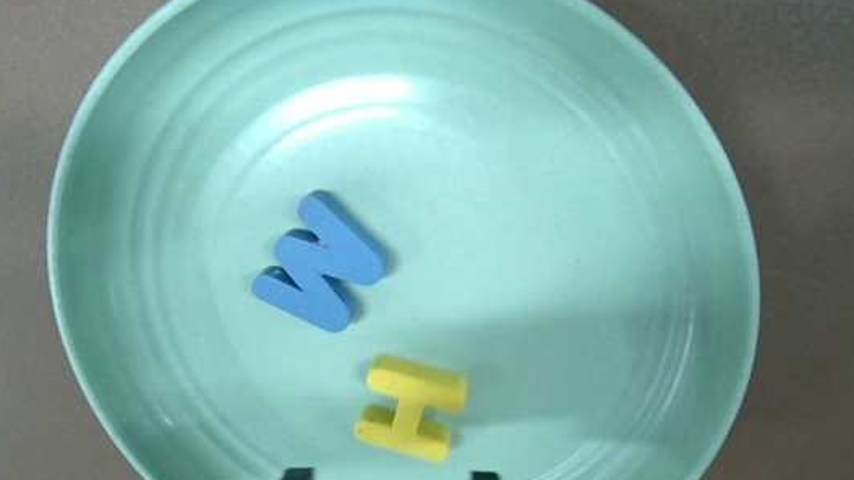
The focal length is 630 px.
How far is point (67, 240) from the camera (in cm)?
18.2
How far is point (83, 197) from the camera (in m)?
0.180
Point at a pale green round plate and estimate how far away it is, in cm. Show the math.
Position in the image: (545, 188)
Endpoints: (80, 107), (728, 427)
Size in pixels = √((728 − 80)² + (427 − 107)²) = 723 px
Actual size ≈ 19.3 cm
Depth = focal length × actual size / size in pixels = 630 × 19.3 / 723 = 16.8 cm
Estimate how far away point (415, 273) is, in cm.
19.2
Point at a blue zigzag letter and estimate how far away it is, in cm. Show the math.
Position in the image: (339, 253)
Endpoints: (281, 238), (356, 283)
Size in pixels = √((356 − 281)² + (283 − 238)²) = 87 px
Actual size ≈ 2.6 cm
Depth = focal length × actual size / size in pixels = 630 × 2.6 / 87 = 18.8 cm
